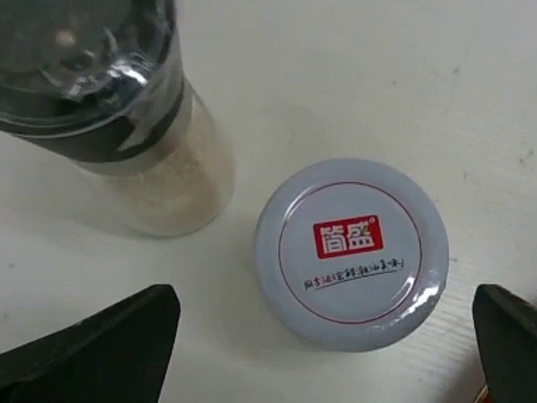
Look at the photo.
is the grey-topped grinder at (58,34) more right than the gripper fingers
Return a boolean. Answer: false
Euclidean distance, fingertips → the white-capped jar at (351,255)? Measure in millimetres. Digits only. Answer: 23
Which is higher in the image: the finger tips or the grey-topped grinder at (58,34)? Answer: the grey-topped grinder at (58,34)
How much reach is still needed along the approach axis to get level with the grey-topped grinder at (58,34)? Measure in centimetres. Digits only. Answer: 4.3
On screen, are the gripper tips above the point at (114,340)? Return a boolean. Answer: true
